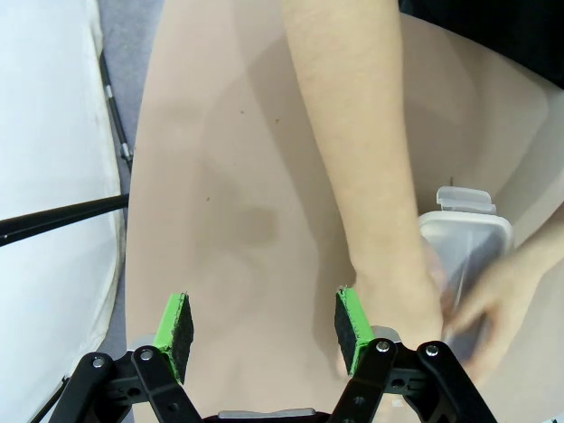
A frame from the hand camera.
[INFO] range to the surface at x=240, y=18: 28.4 cm
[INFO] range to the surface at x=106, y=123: 116.4 cm
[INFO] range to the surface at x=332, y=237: 31.5 cm
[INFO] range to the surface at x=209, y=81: 28.9 cm
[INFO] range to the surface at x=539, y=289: 34.6 cm
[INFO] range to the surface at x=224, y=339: 32.0 cm
